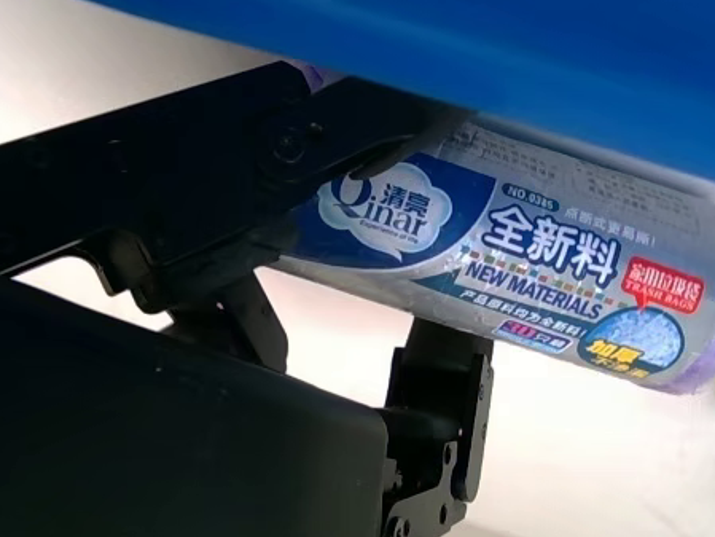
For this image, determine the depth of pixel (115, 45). 6.2 inches.
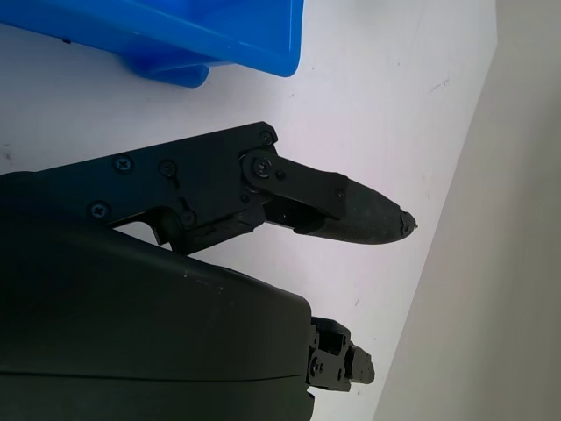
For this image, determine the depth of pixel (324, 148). 12.1 inches.
